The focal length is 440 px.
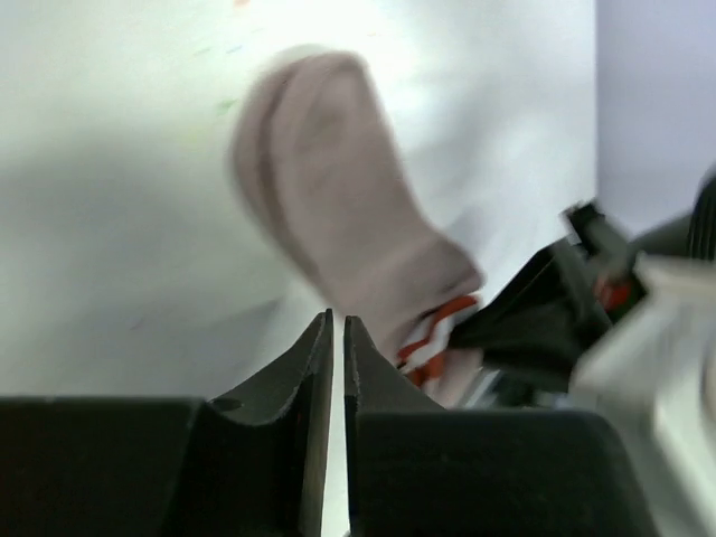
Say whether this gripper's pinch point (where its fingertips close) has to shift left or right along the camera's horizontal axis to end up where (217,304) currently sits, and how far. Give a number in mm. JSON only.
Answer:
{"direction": "left", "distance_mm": 44}

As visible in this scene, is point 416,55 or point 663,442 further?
point 416,55

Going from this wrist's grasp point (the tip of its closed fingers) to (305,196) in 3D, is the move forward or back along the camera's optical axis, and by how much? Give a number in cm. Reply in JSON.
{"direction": "forward", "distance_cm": 3.7}

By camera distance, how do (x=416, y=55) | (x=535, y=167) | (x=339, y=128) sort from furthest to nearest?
(x=535, y=167) > (x=416, y=55) > (x=339, y=128)

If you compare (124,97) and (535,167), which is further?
(535,167)

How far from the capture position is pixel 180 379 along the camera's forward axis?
150 millimetres

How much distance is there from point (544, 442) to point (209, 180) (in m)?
0.142

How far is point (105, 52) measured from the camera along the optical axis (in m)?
0.122

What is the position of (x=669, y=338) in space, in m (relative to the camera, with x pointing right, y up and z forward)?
(0.075, -0.016, 0.104)

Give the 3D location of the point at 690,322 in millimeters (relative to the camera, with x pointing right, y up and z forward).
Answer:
(83, -13, 107)

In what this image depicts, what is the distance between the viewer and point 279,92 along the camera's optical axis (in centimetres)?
17.0

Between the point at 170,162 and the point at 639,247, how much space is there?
0.173m

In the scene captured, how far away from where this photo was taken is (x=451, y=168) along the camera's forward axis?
0.278m

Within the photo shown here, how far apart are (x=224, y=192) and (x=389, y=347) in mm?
125

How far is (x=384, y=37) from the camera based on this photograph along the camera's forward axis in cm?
21.4

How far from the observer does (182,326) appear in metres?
0.148

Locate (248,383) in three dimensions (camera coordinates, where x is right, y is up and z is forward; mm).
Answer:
(-22, -22, 88)

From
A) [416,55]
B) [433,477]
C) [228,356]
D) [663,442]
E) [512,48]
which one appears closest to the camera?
[433,477]

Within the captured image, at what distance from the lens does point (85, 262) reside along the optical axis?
12.4cm

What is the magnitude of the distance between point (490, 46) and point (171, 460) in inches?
13.28

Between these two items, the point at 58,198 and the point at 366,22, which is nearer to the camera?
the point at 58,198

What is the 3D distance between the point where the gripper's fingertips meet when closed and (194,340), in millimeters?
51

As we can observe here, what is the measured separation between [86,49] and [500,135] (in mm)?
282

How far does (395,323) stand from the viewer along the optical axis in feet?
0.790

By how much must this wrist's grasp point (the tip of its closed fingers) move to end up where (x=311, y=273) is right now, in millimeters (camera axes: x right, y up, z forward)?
(-14, 17, 43)

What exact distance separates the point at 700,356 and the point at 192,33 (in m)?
0.167

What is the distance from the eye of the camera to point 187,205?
14.6 cm
